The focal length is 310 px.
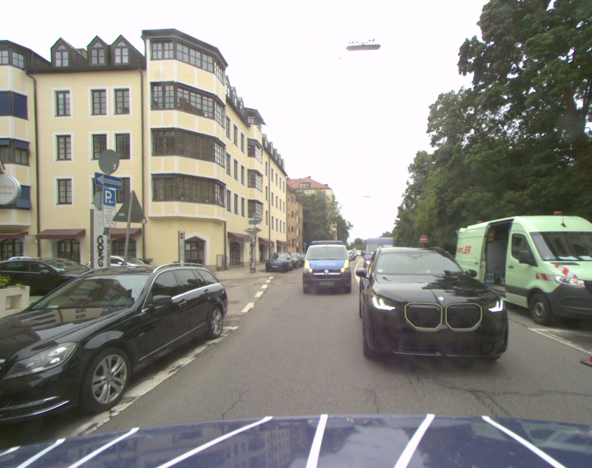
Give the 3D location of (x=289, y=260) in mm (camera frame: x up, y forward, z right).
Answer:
(-2339, 27722, -396)

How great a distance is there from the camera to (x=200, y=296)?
5.79 m

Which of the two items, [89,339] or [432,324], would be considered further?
[432,324]

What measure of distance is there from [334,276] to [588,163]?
21.0m

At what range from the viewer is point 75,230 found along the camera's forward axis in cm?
2447

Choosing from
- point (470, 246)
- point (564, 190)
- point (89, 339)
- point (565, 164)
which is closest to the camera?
point (89, 339)

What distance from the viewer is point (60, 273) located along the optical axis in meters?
12.8

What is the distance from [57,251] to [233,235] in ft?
41.5

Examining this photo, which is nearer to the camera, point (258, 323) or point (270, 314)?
point (258, 323)

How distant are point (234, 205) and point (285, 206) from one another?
25.1 m

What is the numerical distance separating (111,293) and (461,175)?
2408 cm

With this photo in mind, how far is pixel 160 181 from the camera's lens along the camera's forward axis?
23.6 m

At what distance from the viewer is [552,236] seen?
6822 mm

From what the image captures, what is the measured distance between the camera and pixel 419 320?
12.3 ft

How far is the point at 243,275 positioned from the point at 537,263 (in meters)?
19.0

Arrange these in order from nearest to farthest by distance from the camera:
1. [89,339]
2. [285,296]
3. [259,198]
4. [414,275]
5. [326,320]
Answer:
[89,339], [414,275], [326,320], [285,296], [259,198]

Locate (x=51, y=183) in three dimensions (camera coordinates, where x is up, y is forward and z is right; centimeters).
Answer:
(354, 2502, -1755)

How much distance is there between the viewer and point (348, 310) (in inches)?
354

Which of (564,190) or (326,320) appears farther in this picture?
(564,190)

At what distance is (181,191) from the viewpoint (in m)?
23.6

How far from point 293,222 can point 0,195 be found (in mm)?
51941

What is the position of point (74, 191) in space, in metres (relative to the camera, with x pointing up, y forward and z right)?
(2.92, 24.67, -15.81)

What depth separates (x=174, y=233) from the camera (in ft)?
76.5
